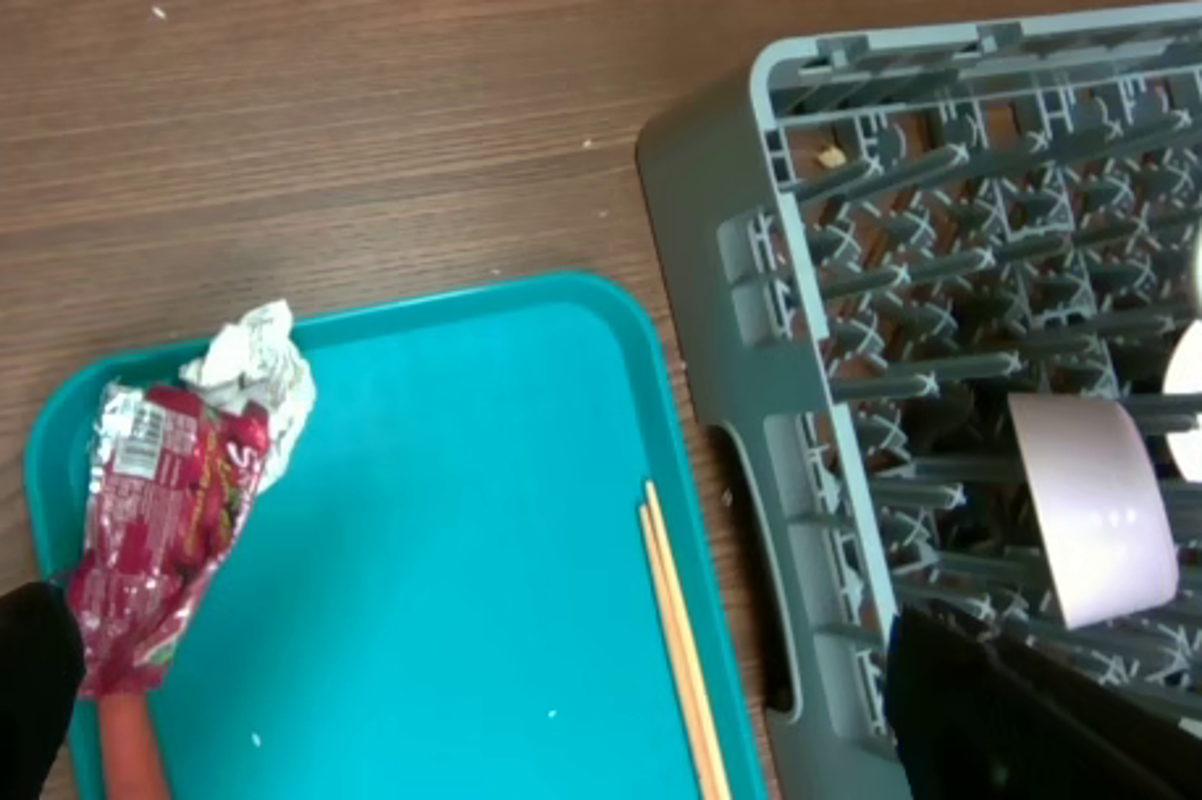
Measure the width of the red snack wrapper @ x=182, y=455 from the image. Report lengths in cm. Just about 5.7 cm.
